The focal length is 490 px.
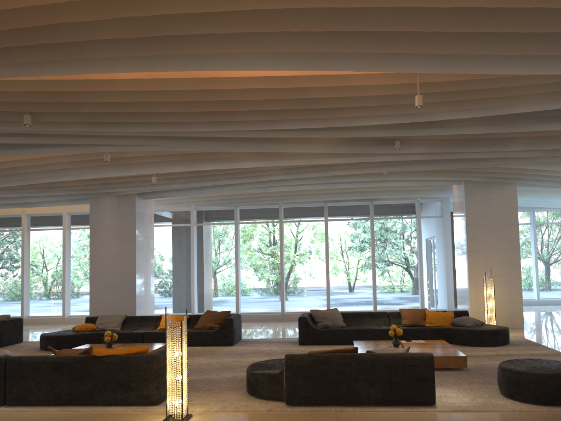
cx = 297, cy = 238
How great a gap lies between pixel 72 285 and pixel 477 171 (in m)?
12.4

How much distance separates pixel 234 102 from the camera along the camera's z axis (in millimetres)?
6438

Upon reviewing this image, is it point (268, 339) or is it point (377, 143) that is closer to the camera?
point (377, 143)

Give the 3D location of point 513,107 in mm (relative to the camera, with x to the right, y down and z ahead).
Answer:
(2797, -1696, 6299)

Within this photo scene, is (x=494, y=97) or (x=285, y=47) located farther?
(x=494, y=97)

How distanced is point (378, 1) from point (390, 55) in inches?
32.5

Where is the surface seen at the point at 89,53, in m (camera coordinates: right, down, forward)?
(-1.95, -1.74, 4.56)

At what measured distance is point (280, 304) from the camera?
584 inches

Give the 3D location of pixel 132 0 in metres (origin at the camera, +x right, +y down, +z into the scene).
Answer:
(-1.41, -2.04, 4.17)

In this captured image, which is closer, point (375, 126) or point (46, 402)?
point (46, 402)

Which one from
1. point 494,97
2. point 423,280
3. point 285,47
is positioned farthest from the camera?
point 423,280

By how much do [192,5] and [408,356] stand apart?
4103mm

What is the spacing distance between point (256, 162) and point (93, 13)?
5151 mm

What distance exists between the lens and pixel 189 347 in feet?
32.4

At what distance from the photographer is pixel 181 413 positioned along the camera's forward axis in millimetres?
5375

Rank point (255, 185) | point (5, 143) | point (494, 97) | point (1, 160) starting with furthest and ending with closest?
1. point (255, 185)
2. point (1, 160)
3. point (5, 143)
4. point (494, 97)

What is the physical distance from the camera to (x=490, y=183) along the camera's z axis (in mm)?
11890

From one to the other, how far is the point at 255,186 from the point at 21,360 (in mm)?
6724

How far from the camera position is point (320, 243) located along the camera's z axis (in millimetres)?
14826

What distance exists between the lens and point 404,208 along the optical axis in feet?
48.1

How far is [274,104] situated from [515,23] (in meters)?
3.04

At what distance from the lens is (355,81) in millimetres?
6082

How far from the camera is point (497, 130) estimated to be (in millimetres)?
7215
